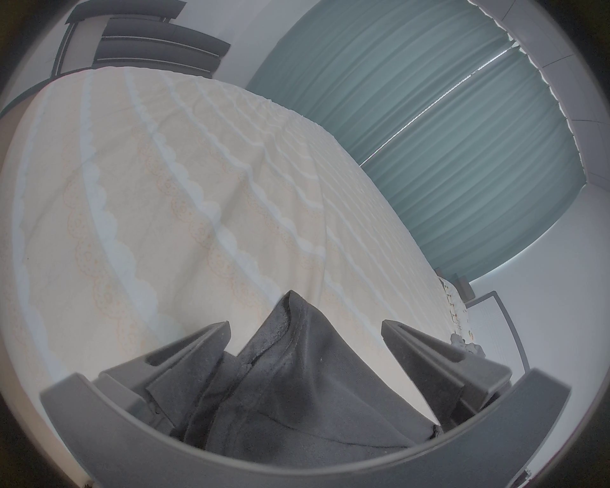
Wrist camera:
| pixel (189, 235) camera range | 10.8 cm |
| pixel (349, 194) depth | 44.6 cm |
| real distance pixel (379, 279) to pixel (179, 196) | 32.6 cm |
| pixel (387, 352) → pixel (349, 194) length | 38.8 cm |
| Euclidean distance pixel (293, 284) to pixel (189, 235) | 9.9 cm |
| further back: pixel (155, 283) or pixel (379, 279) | pixel (379, 279) |
